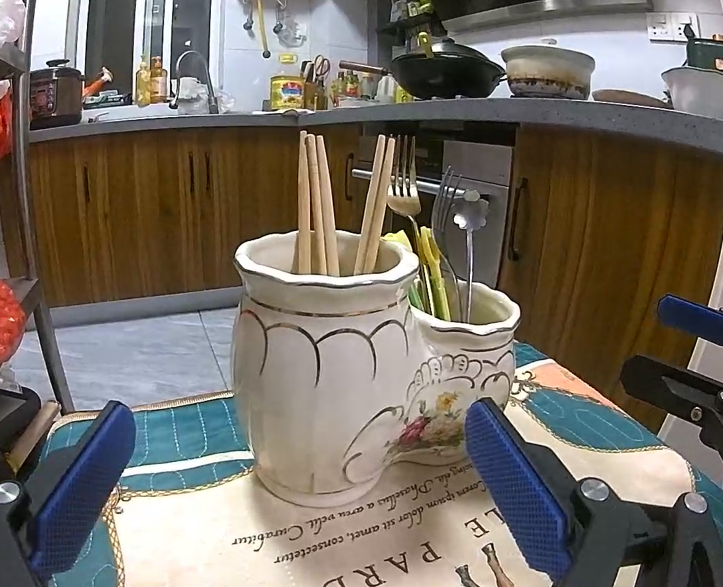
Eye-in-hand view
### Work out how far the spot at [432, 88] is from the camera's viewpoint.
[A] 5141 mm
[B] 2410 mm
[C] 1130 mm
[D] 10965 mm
[C]

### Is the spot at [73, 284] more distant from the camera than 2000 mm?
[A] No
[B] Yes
[A]

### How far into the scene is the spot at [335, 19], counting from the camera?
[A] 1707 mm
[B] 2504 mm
[A]

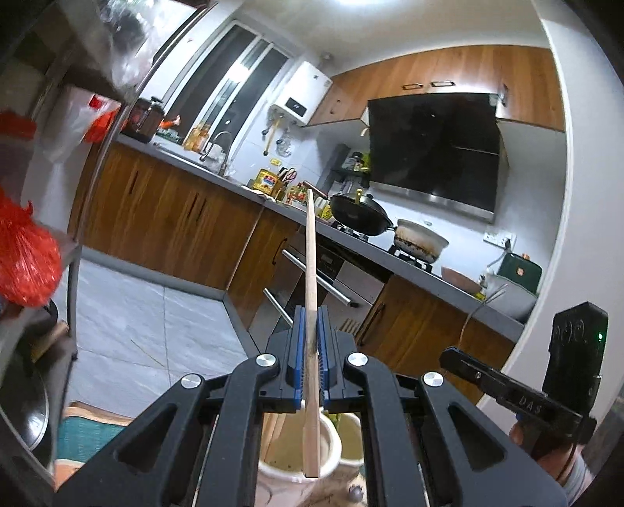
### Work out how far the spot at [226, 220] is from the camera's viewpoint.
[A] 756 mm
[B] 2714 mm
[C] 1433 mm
[C]

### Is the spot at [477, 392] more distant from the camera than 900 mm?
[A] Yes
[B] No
[B]

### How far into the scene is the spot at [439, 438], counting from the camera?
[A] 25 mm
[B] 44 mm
[B]

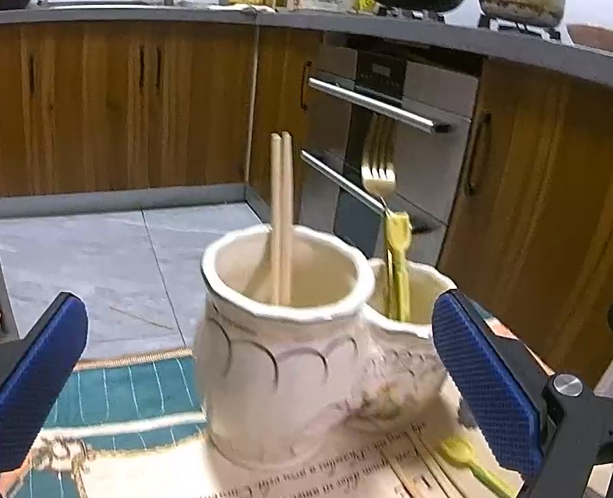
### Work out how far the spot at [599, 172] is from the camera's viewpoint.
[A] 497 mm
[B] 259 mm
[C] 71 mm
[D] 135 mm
[A]

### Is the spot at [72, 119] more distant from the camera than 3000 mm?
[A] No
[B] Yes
[A]

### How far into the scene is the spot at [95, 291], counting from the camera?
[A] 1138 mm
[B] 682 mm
[A]

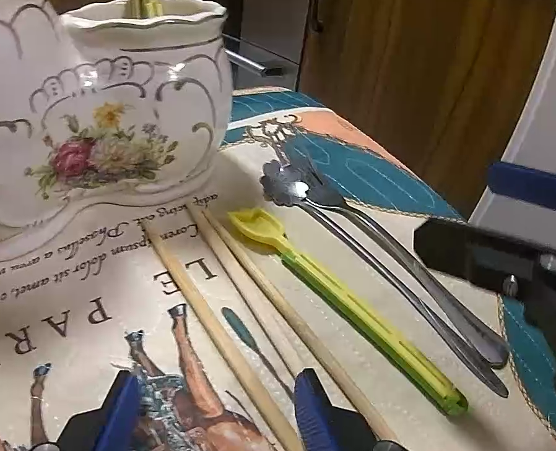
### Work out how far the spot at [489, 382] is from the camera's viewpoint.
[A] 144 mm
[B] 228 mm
[A]

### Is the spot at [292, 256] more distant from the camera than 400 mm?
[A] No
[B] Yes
[A]

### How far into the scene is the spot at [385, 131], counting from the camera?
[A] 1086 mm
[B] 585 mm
[B]

